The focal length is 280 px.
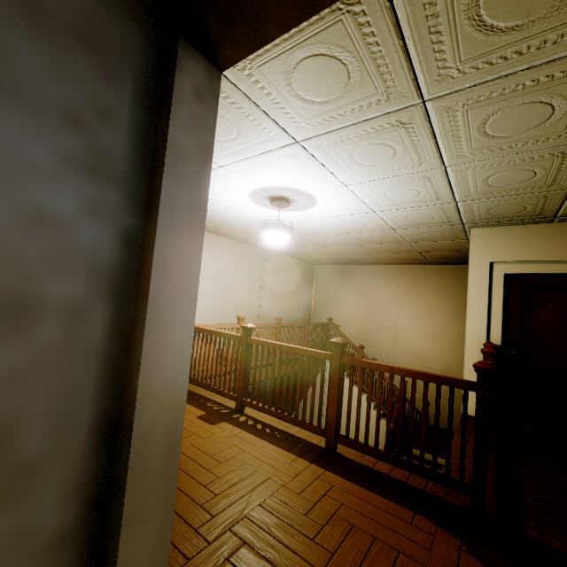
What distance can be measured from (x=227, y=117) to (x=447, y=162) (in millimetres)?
1978

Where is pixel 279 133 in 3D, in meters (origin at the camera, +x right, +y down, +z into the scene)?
(-0.03, -1.25, 2.36)

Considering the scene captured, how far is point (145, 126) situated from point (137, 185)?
169 mm

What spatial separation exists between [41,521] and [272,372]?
2726 mm

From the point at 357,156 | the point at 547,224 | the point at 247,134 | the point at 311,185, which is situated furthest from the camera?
the point at 547,224

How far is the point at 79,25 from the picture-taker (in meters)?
0.65

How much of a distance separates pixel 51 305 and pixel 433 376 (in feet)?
8.19

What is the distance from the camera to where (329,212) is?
4.24 metres

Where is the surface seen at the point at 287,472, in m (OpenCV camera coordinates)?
(0.03, 1.57, 2.36)

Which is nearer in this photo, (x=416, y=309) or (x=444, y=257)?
(x=444, y=257)

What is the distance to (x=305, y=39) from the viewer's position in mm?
1501

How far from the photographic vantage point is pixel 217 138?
2.52m

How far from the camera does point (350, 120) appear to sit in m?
2.11

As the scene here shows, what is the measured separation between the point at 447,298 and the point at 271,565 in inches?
299

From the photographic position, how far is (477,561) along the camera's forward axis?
1662 millimetres

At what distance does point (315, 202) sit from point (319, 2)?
10.7 feet

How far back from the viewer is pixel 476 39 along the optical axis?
142 cm

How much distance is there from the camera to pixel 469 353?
425 cm

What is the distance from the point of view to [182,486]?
207 cm

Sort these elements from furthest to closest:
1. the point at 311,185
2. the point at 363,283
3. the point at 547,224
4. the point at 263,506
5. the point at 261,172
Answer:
the point at 363,283, the point at 547,224, the point at 311,185, the point at 261,172, the point at 263,506

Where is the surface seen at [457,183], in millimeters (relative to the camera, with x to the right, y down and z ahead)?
(1825, -1045, 2973)

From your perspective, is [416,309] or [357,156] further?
[416,309]

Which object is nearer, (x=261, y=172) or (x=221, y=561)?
(x=221, y=561)
